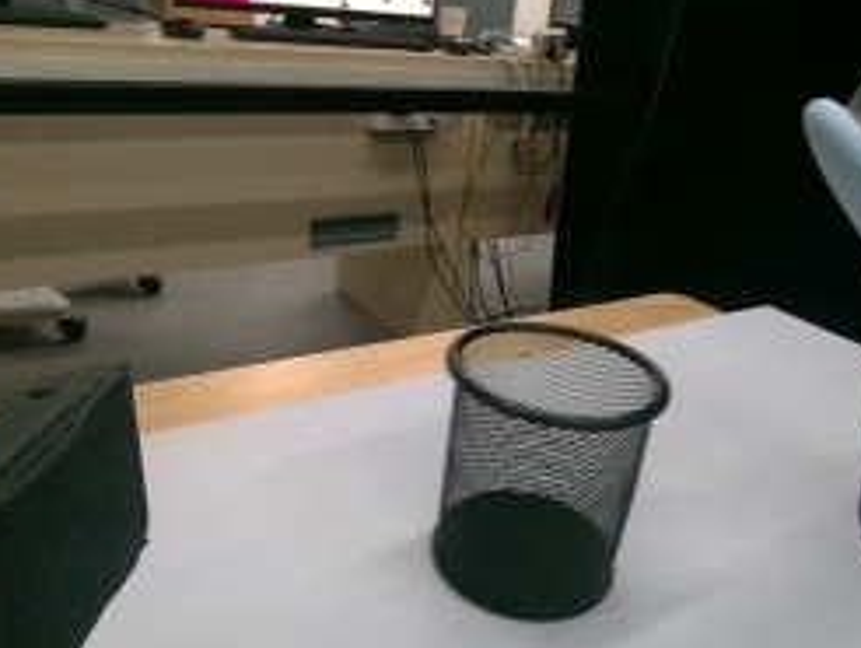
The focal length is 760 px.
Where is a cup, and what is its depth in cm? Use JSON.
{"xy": [561, 390], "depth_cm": 34.4}
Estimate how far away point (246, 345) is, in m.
1.94
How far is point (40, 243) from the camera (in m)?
1.34
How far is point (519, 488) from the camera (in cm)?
28.9
